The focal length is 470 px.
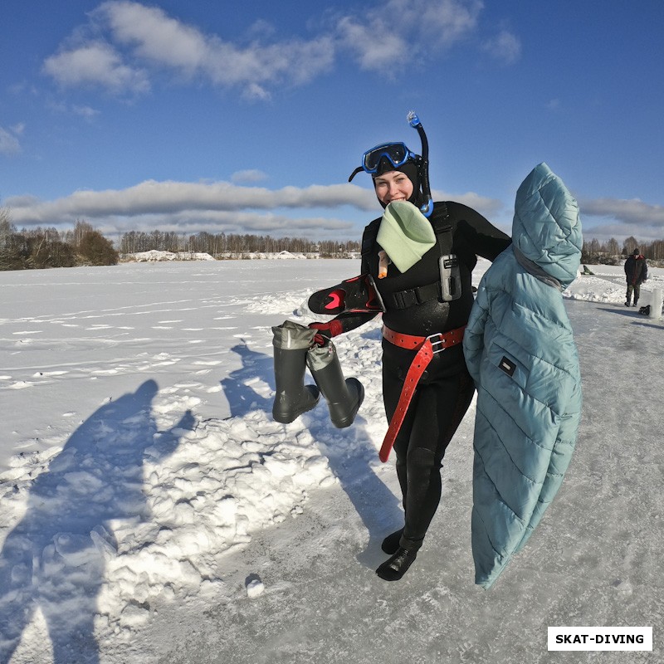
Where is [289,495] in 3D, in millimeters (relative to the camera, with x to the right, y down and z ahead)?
(-277, 1058, 3074)

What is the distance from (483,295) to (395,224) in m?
0.53

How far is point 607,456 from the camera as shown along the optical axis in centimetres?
363

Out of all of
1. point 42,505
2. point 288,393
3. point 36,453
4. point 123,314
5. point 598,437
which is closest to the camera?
point 288,393

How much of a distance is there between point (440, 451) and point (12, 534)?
225 cm

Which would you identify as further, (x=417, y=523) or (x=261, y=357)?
(x=261, y=357)

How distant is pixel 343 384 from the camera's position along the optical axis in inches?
94.1

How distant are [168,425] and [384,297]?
2.41 metres

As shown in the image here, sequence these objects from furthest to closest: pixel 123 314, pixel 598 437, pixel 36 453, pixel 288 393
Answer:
pixel 123 314
pixel 598 437
pixel 36 453
pixel 288 393

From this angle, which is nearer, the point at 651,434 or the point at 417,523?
the point at 417,523

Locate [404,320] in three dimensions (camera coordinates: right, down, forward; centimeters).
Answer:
(37, -6, 242)

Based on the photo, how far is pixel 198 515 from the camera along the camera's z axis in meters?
2.69

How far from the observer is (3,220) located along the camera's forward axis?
42.4 meters

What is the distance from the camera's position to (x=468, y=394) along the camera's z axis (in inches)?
96.7

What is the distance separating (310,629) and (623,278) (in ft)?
87.0

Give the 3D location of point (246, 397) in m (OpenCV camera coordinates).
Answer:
(-0.86, 0.65, 4.76)

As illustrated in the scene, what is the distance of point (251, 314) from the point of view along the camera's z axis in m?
11.0

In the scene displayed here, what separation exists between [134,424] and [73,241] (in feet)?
272

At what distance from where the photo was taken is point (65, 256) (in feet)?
131

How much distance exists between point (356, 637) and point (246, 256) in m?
64.0

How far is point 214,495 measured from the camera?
287 cm

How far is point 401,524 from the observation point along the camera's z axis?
2.81 meters

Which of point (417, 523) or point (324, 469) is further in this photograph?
point (324, 469)
